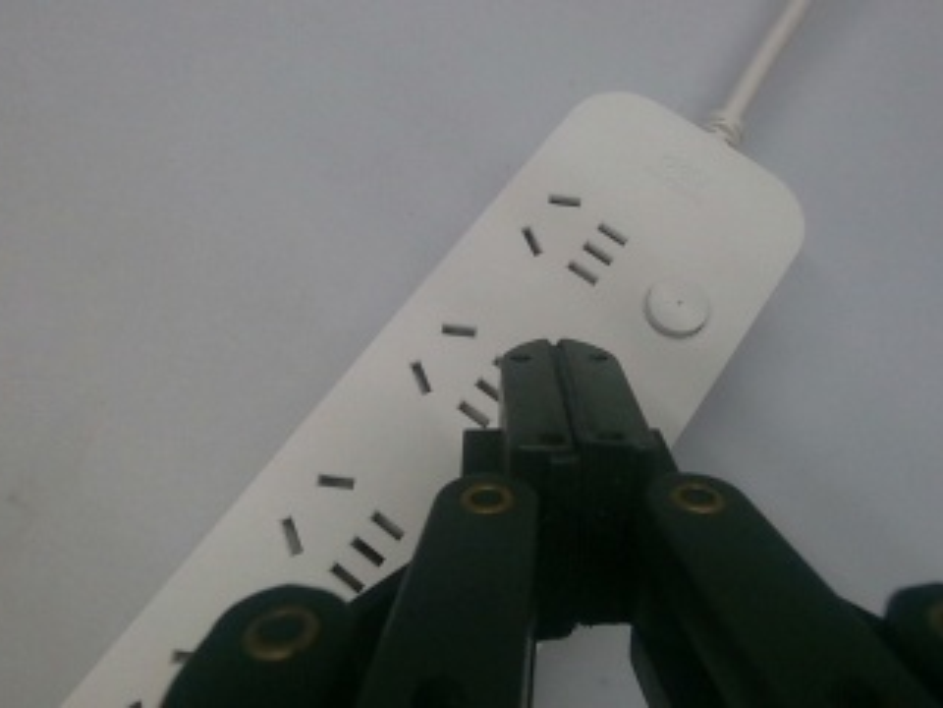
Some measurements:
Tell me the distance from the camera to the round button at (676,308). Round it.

It's about 15 cm away.

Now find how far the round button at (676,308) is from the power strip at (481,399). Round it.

They're about 5 cm apart.

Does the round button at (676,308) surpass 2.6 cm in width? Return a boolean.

false

